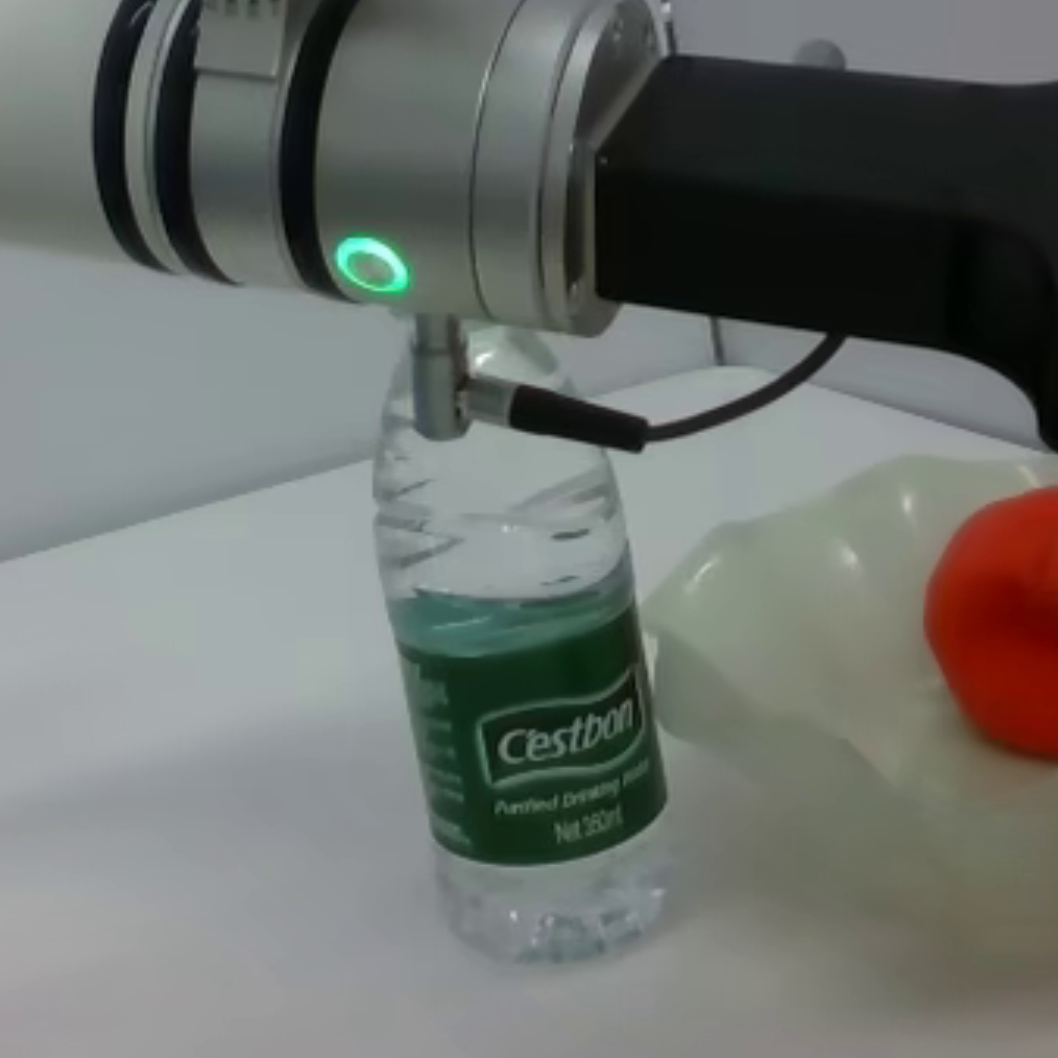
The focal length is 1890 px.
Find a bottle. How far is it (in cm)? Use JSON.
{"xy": [505, 558], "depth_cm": 43.5}
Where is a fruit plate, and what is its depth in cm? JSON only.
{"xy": [796, 668], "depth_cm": 54.3}
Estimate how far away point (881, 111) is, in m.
0.328
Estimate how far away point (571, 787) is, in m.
0.442
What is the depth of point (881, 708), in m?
0.540
